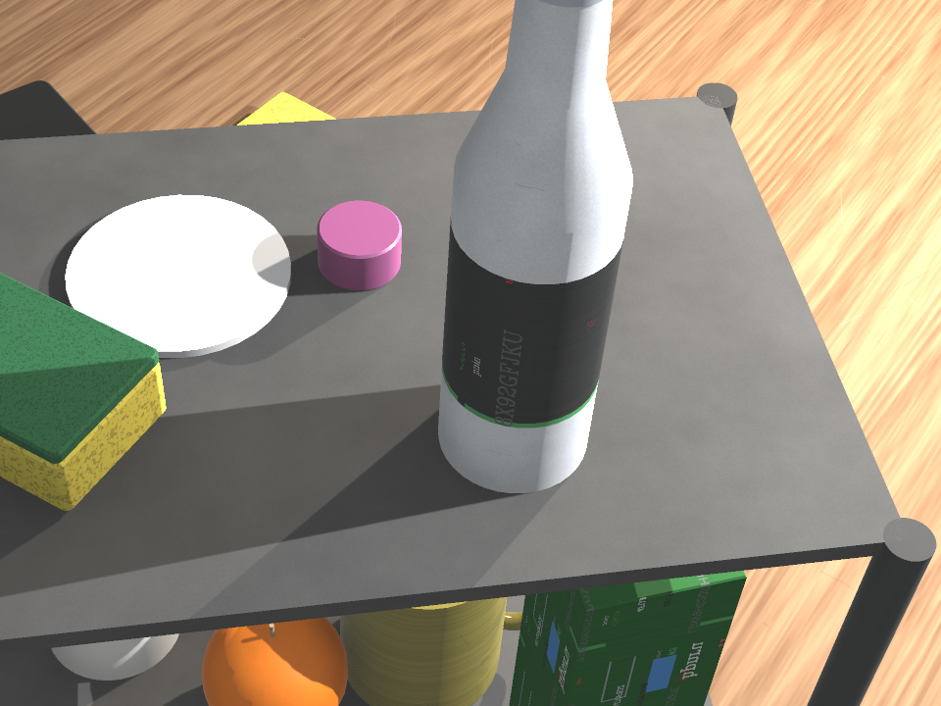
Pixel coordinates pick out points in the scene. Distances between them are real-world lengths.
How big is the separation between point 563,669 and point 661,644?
0.156 feet

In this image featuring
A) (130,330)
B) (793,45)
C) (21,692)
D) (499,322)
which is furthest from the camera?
(793,45)

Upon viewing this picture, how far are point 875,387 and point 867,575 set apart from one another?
46.5 centimetres

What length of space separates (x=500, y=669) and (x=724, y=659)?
0.135 metres

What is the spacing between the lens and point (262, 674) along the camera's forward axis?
78.4 cm

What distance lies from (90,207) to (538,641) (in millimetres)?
292

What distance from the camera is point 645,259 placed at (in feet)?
2.231

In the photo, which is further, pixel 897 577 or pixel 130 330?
pixel 130 330

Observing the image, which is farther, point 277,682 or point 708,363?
point 277,682

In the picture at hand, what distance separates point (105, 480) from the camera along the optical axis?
581mm

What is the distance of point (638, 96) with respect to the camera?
1.247 m

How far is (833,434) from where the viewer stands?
0.617 meters

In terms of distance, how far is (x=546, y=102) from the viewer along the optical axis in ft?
1.525

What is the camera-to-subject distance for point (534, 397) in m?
0.546

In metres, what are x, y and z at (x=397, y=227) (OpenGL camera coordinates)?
(-0.032, 0.054, -0.654)

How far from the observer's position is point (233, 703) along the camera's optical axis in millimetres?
787

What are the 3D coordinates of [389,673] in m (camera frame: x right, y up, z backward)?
(-0.043, -0.172, -0.813)

